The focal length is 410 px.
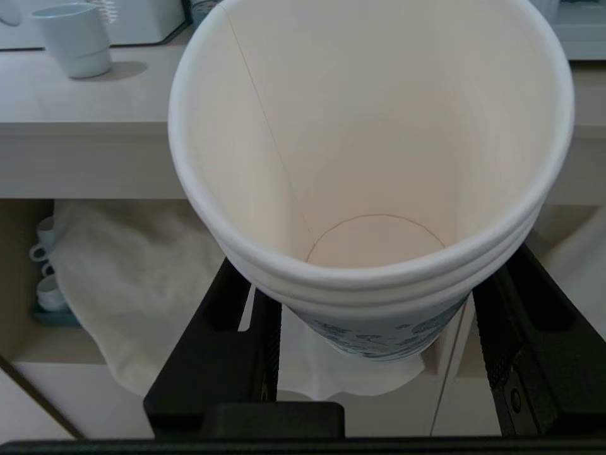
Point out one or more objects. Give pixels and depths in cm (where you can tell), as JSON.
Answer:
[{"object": "cup", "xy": [370, 151]}, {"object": "counter", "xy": [48, 108], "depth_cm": 48.2}]

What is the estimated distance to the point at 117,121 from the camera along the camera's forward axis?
445 mm

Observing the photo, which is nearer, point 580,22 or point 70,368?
point 580,22

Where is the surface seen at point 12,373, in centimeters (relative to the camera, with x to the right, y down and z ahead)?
(-55.3, 28.0, 83.5)

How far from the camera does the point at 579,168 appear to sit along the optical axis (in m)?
0.404

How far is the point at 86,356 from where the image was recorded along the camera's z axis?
819 mm

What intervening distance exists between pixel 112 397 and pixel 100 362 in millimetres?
123

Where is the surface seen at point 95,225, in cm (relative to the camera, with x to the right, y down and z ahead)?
(-38.3, -0.5, 79.8)

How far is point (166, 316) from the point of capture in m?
0.789

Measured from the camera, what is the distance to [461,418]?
2.580ft

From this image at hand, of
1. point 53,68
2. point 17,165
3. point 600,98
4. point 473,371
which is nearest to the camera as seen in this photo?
point 600,98

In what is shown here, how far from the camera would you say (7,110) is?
0.487m

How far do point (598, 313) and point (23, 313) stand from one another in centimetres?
106.4

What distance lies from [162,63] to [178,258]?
32.5cm

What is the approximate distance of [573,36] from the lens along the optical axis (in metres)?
0.440

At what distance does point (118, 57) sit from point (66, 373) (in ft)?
1.979

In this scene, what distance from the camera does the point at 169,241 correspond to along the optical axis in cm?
75.4
